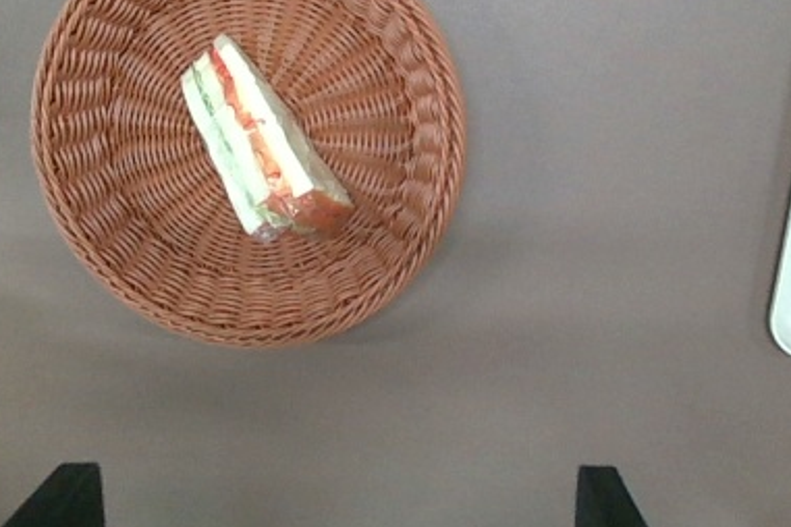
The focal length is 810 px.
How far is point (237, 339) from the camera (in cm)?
56.8
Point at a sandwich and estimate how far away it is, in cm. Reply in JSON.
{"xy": [279, 179], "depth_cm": 47.8}
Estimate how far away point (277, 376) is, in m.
0.632
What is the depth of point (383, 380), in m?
0.632
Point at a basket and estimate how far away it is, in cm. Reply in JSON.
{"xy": [324, 17], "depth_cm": 56.3}
